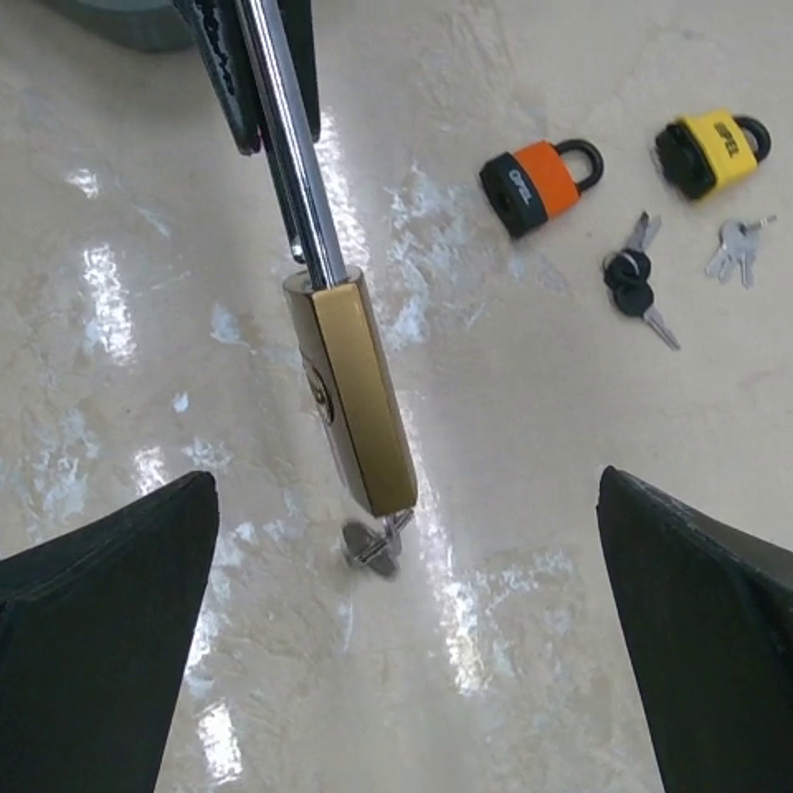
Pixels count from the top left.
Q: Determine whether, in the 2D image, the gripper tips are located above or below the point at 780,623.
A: Above
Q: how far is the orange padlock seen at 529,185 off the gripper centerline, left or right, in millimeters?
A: Right by 66 millimeters
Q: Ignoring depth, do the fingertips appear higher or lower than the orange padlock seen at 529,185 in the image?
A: Lower
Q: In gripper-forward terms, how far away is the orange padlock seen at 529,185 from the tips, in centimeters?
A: 24.3 centimeters
